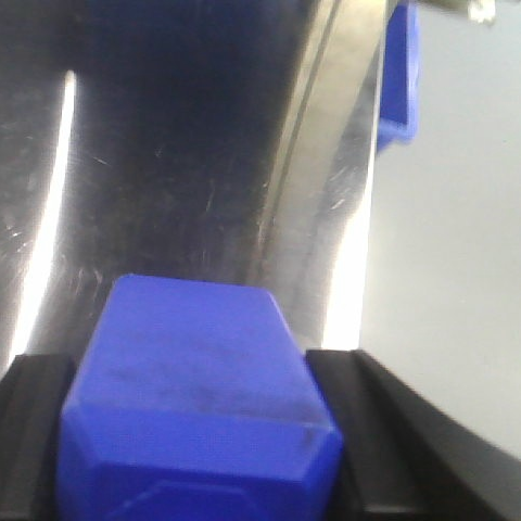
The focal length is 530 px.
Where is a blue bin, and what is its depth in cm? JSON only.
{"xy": [197, 420], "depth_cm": 7.6}
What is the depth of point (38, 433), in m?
0.081
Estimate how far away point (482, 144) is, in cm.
122.2
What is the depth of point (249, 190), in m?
0.336
